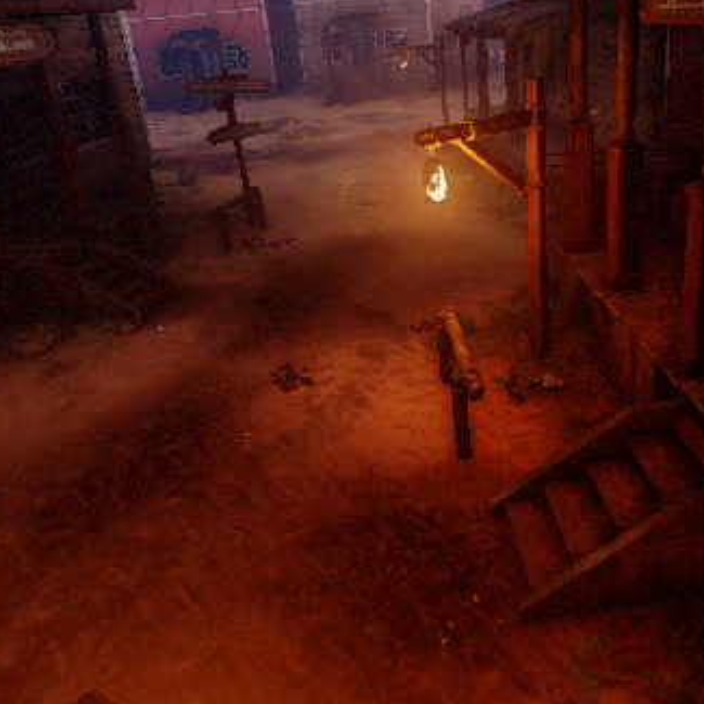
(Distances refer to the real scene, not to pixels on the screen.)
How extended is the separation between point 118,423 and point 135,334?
2648mm

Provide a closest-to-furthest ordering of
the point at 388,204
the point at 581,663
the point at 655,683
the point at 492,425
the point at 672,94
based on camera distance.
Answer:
the point at 655,683 < the point at 581,663 < the point at 492,425 < the point at 672,94 < the point at 388,204

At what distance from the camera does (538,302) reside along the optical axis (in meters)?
8.01

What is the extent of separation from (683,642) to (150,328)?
340 inches

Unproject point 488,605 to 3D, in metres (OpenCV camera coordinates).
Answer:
(1.05, 1.88, 5.32)

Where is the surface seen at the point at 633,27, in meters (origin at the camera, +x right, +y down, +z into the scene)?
(2.83, -3.26, 6.43)

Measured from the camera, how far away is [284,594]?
5765mm

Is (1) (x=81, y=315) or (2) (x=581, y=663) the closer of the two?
(2) (x=581, y=663)

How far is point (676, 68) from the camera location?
430 inches

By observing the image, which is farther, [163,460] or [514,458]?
[163,460]

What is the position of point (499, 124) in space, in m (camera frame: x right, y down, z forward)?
(1.54, -2.37, 6.89)

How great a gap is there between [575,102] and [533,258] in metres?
2.25

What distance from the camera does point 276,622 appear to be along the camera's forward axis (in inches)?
218

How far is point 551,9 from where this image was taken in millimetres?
12952

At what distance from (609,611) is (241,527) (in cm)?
325

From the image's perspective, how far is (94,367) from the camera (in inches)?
396

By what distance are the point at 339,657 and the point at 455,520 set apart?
1.60 meters

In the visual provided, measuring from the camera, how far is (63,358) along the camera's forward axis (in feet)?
34.3

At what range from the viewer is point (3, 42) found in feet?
34.0

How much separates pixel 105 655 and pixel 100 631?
27cm

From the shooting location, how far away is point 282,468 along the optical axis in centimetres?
727

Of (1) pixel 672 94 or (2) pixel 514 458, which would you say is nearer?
(2) pixel 514 458

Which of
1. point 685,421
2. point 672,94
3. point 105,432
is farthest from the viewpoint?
point 672,94
